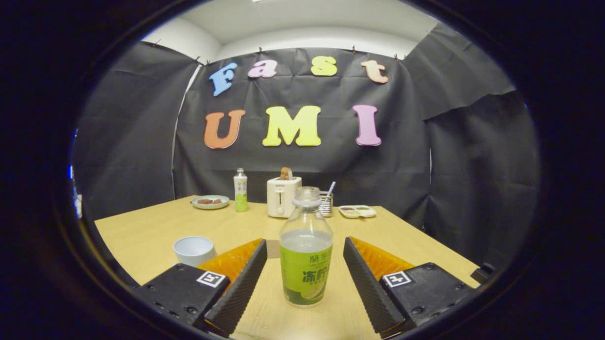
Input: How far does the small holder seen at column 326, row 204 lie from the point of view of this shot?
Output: About 623 millimeters from the camera.
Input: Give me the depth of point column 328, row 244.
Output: Somewhere near 127 millimeters.
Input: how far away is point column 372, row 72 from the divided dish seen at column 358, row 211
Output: Straight line: 1107 millimeters.
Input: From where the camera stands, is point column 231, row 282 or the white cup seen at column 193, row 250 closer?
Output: That would be point column 231, row 282.
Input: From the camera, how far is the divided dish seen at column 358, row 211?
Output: 607 millimeters from the camera.
